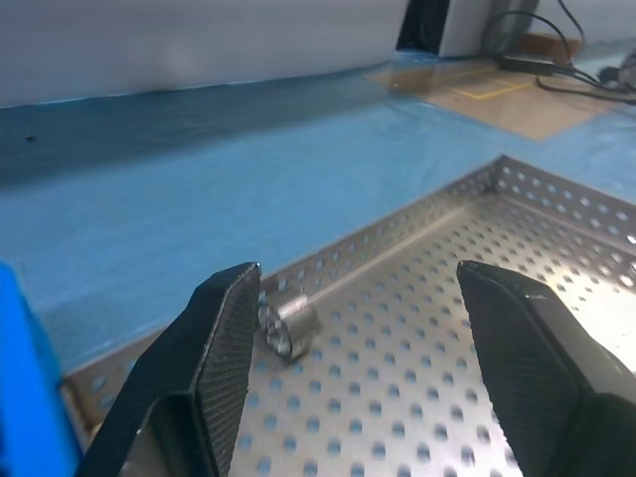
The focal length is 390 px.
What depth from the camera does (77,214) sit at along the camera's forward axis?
316 mm

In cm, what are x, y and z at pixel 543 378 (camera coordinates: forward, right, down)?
(6.8, 4.0, 2.4)

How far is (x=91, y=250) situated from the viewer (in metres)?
0.28

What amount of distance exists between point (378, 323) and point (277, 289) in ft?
0.22

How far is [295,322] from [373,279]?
0.09 meters

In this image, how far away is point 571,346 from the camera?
0.07m

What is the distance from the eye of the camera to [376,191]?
0.39 meters

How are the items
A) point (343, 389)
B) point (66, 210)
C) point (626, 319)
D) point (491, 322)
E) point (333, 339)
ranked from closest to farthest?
point (491, 322) → point (343, 389) → point (333, 339) → point (626, 319) → point (66, 210)

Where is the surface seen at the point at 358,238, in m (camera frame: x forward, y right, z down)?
(0.280, 0.028, -0.001)

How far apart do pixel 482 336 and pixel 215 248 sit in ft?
0.76

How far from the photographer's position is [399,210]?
12.00 inches

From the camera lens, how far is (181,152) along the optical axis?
42.7 cm

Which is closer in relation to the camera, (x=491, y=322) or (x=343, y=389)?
(x=491, y=322)

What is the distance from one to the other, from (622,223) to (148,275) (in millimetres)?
378

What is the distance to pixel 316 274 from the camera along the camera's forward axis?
26.1 centimetres

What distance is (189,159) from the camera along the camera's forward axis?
1.359 feet

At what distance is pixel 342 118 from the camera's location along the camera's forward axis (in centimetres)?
55.7

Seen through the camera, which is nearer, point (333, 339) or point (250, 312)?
point (250, 312)

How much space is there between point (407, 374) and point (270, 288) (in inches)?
3.63

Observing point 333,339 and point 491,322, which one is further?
point 333,339

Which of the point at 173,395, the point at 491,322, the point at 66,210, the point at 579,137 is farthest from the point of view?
the point at 579,137

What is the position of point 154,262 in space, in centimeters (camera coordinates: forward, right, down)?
(27.4, -11.6, 1.6)

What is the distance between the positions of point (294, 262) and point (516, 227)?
0.22m
